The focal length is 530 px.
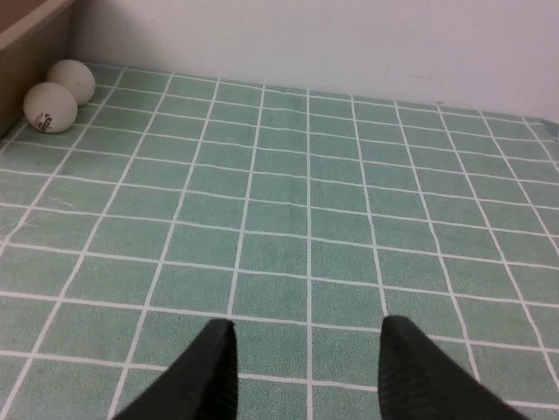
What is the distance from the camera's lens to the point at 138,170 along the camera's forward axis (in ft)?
1.379

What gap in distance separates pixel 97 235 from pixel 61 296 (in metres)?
0.055

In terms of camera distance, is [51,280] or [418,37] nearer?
[51,280]

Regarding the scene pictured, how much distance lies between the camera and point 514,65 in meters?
0.552

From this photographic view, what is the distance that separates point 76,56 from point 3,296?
0.341m

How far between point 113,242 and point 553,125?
487mm

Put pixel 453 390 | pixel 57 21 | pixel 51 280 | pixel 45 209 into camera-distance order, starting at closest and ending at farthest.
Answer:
1. pixel 453 390
2. pixel 51 280
3. pixel 45 209
4. pixel 57 21

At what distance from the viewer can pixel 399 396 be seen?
0.101 meters

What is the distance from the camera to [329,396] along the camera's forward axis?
27.3 centimetres

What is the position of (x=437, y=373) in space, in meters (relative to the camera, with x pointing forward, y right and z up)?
(0.088, 0.026, -0.027)

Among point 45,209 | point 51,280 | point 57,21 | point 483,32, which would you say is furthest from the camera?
point 483,32

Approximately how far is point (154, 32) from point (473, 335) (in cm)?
42.4

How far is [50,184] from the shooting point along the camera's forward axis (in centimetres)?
39.4

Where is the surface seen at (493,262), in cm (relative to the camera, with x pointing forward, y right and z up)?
(37.4, 15.3, -3.8)

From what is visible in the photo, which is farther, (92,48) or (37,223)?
(92,48)

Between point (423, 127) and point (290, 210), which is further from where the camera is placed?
point (423, 127)

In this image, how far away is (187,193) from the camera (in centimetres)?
40.1

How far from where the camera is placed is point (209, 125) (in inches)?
19.35

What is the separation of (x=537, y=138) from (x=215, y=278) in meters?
0.386

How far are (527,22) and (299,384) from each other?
440 mm

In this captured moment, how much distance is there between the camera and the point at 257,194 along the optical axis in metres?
0.410

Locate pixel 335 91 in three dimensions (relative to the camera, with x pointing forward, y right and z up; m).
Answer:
(0.578, 0.061, 0.129)

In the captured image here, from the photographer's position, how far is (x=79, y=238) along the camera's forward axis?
350mm
